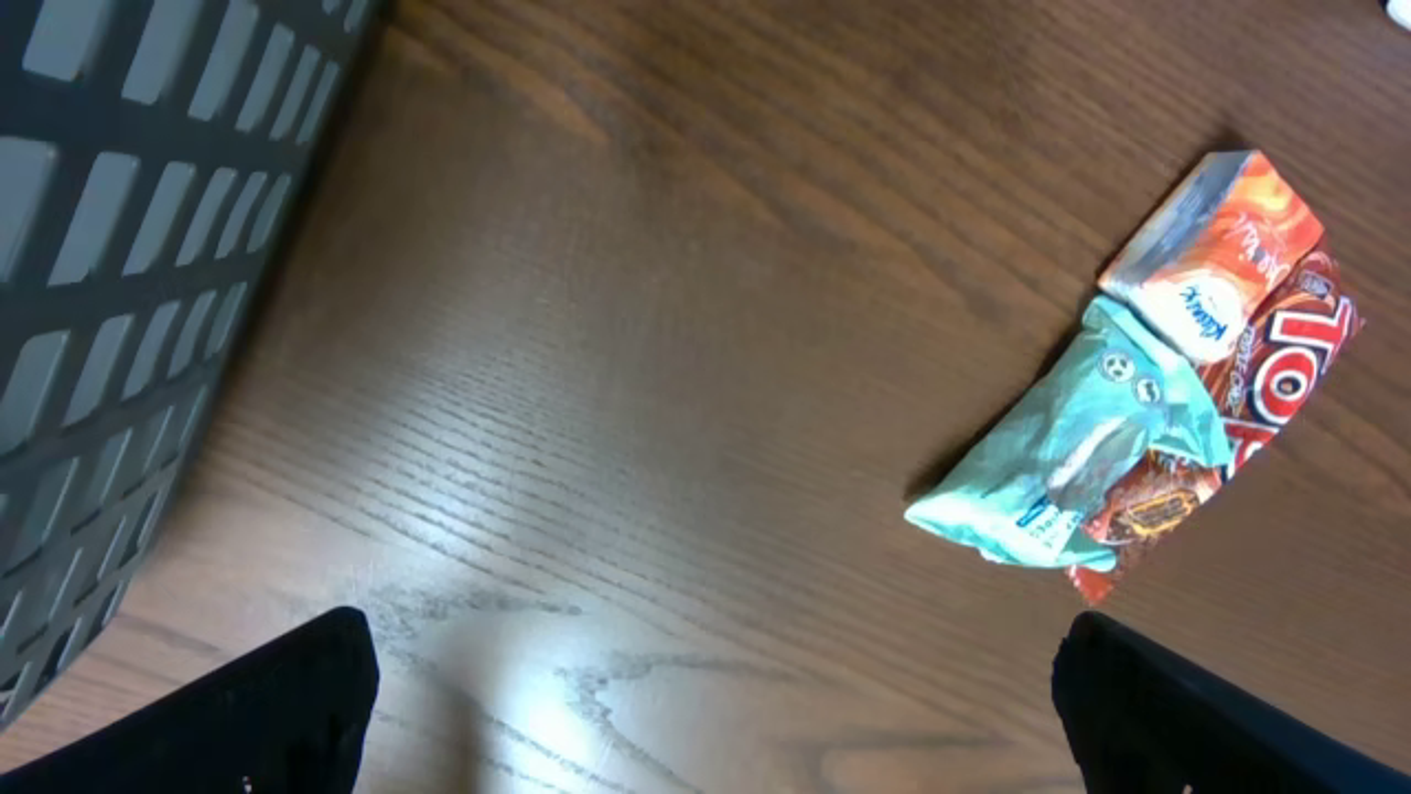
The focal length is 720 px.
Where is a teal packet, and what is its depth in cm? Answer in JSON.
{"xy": [1118, 404], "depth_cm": 28.1}
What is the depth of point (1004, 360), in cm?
31.1
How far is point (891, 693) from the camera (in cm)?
33.9
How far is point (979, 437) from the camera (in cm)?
31.7
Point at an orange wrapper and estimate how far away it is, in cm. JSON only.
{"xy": [1213, 252], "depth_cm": 27.9}
